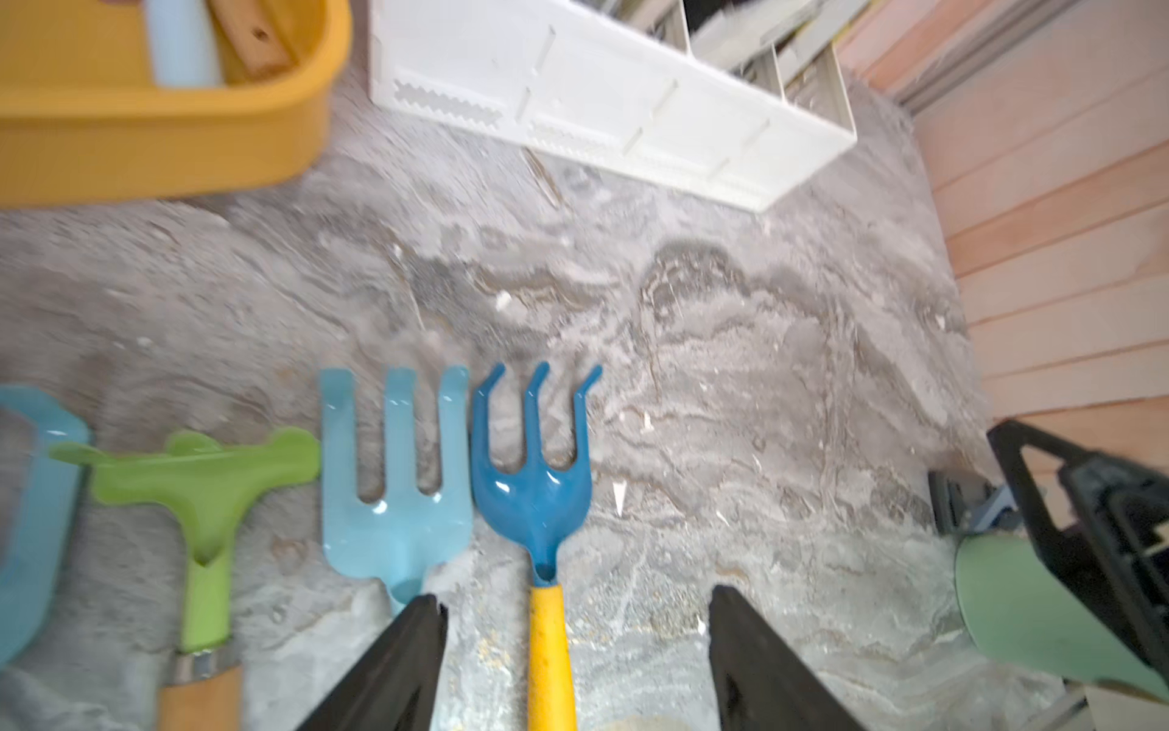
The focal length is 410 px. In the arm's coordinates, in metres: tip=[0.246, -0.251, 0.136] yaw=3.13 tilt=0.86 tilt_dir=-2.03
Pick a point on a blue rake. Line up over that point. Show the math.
Blue rake: at (535, 482)
Where the gripper would land: (462, 550)
Offset right in the image: about 0.036 m
Offset up in the image: about 0.031 m
Image right, in the arm's axes = (cos(yaw), sin(yaw)) = (cos(3.13), sin(3.13)) = (-1.000, 0.012)
Image up, in the arm's axes = (-sin(yaw), cos(yaw)) = (-0.012, -1.000)
Move = offset right * image right + offset up * image up = 0.036 * (-1.000, 0.012) + 0.031 * (-0.012, -1.000) = (-0.036, -0.031) m
Target = tip + move = (0.246, -0.251) + (-0.036, -0.031) = (0.210, -0.282) m
Length of the move = sqrt((-0.036)^2 + (-0.031)^2) = 0.048 m
Lined up already (within 0.02 m)? 0.048 >= 0.02, so no
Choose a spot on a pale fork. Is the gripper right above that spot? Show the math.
Pale fork: at (391, 482)
Where the gripper would land: (462, 550)
Offset right in the image: about -0.035 m
Offset up in the image: about 0.031 m
Image right, in the arm's axes = (cos(yaw), sin(yaw)) = (cos(3.13), sin(3.13)) = (-1.000, 0.012)
Image up, in the arm's axes = (-sin(yaw), cos(yaw)) = (-0.012, -1.000)
Move = offset right * image right + offset up * image up = -0.035 * (-1.000, 0.012) + 0.031 * (-0.012, -1.000) = (0.035, -0.031) m
Target = tip + move = (0.246, -0.251) + (0.035, -0.031) = (0.281, -0.282) m
Length of the move = sqrt(0.035^2 + (-0.031)^2) = 0.047 m
Lined up (within 0.02 m)? 0.047 >= 0.02, so no
